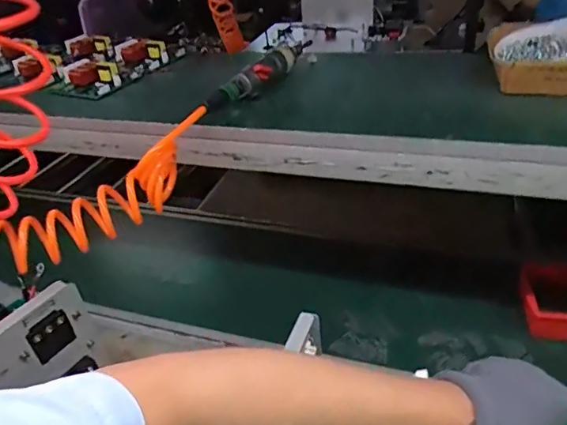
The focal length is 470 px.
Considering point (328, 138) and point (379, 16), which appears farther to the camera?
point (379, 16)

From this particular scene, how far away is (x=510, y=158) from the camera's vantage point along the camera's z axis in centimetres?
49.1

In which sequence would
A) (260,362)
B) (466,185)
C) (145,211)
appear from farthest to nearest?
(145,211), (466,185), (260,362)

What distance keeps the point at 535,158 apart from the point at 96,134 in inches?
21.41

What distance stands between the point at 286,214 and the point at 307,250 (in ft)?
0.434

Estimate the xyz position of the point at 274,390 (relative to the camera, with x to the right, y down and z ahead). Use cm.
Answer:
(-0.5, 11.2, 29.6)

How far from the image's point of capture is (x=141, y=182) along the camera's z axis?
53.4 centimetres

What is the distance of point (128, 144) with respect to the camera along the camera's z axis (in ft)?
2.146

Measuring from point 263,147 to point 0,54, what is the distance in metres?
0.635

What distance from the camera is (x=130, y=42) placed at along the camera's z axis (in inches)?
33.21

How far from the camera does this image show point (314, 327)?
475 mm

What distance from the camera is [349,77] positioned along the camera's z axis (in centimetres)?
70.8

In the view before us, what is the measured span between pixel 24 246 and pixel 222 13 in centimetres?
92.4

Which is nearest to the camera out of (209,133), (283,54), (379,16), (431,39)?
(209,133)

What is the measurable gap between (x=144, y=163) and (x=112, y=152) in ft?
0.584

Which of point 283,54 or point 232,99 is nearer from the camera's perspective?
point 232,99

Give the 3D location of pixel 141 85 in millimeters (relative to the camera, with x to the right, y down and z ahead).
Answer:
(-228, -204, 761)

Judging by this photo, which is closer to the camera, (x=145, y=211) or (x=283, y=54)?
(x=283, y=54)

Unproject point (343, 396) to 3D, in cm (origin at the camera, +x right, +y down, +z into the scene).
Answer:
(3.9, 12.0, 30.8)

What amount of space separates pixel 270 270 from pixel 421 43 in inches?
22.84

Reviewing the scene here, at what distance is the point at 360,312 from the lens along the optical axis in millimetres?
857

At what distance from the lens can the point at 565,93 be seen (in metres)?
0.563

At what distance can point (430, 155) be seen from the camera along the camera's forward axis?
513 mm
